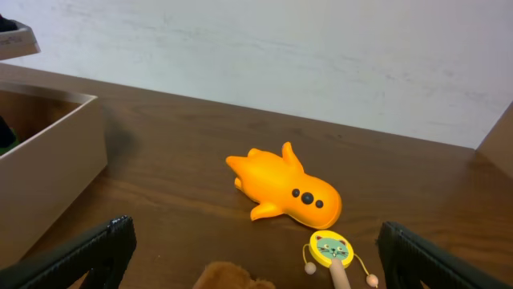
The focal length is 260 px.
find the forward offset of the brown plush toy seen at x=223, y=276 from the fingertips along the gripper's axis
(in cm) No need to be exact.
The forward distance from the fingertips along the approach axis to the brown plush toy seen at x=223, y=276 is 6 cm.

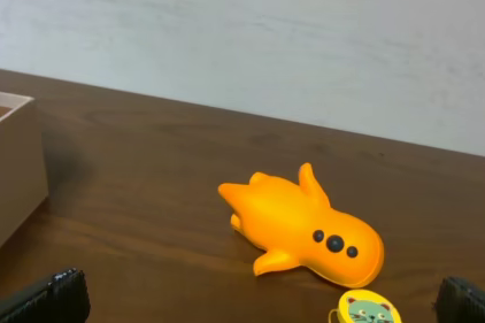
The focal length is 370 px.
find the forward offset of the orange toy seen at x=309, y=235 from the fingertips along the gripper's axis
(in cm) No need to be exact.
The forward distance from the fingertips along the approach axis to the orange toy seen at x=309, y=235 is 18 cm.

